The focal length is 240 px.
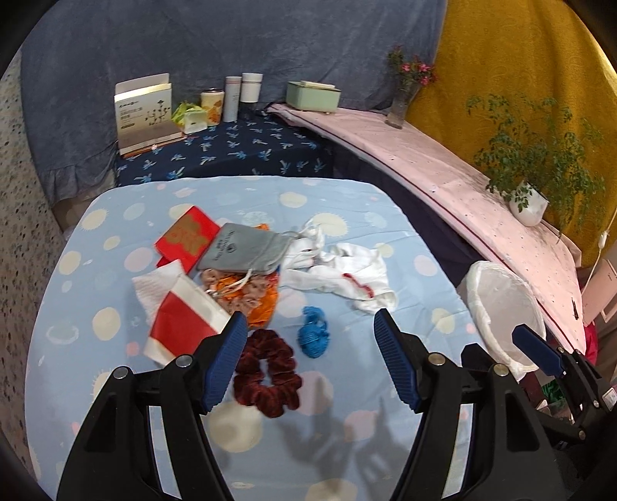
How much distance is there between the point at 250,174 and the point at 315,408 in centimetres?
61.6

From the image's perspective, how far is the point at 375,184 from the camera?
2.593 feet

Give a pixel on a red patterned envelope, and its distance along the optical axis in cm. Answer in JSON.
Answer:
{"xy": [186, 237], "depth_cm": 26.9}

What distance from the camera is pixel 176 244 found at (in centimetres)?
25.4

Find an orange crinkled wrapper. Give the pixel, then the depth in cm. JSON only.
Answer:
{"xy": [255, 298], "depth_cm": 22.7}

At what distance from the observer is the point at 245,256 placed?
10.27 inches

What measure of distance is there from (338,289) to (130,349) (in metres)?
0.26

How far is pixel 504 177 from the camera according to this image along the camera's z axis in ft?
1.80

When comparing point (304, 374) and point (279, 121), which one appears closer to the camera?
point (304, 374)

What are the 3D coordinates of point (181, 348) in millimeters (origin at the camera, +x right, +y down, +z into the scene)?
(-115, 89, 178)

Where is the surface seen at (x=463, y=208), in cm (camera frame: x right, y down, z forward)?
(37.6, -10.1, 48.2)

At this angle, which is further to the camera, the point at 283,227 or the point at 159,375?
the point at 283,227

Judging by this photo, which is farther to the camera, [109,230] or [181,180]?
[181,180]

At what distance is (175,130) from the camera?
59.4 centimetres

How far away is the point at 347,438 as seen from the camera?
0.577 feet

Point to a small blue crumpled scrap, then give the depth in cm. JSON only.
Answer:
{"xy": [313, 337], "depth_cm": 23.4}

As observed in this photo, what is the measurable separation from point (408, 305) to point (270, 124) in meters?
0.84

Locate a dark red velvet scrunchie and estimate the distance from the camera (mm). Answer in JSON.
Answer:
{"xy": [268, 372], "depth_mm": 215}

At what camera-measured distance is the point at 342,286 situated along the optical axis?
11.49 inches

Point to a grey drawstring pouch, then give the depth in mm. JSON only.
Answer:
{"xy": [245, 250], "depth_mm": 271}

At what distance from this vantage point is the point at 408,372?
0.07 meters

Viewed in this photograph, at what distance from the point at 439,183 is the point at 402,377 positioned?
0.65 meters
